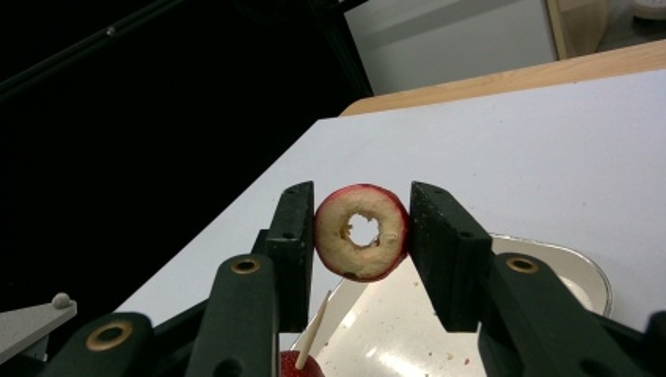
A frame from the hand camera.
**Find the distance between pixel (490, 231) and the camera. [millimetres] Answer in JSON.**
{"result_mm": 239}

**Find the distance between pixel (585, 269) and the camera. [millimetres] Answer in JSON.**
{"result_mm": 172}

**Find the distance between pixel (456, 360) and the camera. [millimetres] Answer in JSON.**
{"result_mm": 182}

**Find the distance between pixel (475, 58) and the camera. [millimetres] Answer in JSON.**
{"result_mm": 1438}

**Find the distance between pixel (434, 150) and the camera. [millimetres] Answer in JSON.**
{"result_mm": 356}

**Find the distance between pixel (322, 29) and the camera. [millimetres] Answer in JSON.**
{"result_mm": 1353}

